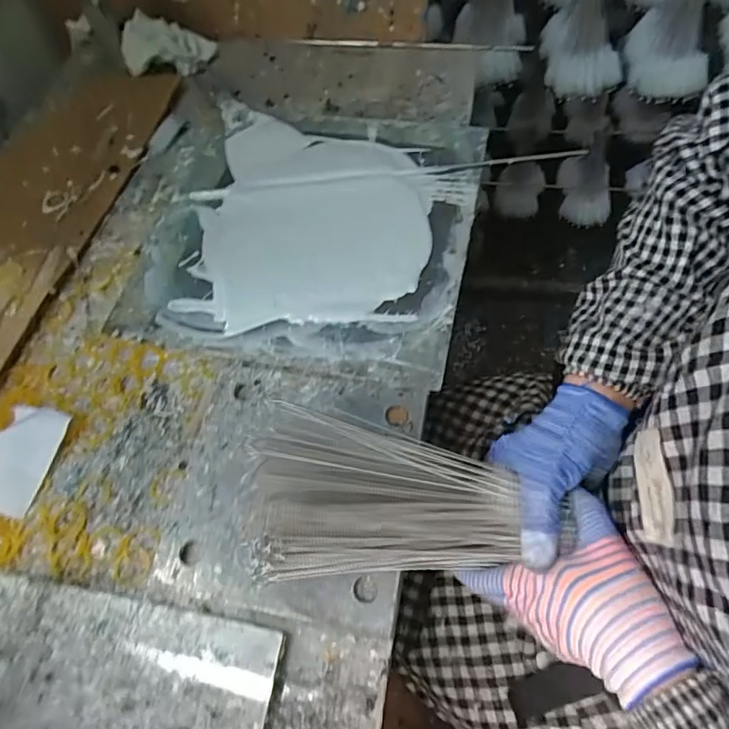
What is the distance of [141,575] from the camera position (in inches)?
15.67

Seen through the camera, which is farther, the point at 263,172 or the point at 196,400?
the point at 263,172

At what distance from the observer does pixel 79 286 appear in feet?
1.734

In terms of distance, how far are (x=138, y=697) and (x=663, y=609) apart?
350 millimetres

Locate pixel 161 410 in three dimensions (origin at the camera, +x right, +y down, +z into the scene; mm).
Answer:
(-184, 42, 461)

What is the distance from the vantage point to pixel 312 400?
451mm

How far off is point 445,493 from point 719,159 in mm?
294

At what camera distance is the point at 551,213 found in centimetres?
120.9

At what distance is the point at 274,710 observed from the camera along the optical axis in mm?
351

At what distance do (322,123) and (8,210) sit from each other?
1.215 ft

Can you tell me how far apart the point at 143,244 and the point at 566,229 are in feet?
3.317

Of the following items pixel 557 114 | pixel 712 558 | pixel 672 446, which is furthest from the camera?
pixel 557 114

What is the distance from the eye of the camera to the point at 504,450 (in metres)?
0.396

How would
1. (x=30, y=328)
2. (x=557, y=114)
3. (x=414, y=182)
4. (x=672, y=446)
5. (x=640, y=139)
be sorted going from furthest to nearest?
(x=557, y=114) → (x=640, y=139) → (x=414, y=182) → (x=30, y=328) → (x=672, y=446)

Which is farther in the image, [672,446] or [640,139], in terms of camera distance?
[640,139]

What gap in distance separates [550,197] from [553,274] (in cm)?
18.9

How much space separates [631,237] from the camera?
394 mm

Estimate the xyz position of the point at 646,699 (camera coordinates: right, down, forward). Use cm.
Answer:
(16.0, 19.0, 28.9)

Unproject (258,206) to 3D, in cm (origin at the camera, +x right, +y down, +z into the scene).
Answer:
(-11.6, -17.1, 55.1)

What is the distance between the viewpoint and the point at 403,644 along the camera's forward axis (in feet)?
1.515

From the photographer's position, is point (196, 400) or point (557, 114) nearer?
point (196, 400)

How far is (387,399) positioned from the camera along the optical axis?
0.448 meters

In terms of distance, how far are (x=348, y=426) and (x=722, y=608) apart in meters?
0.279
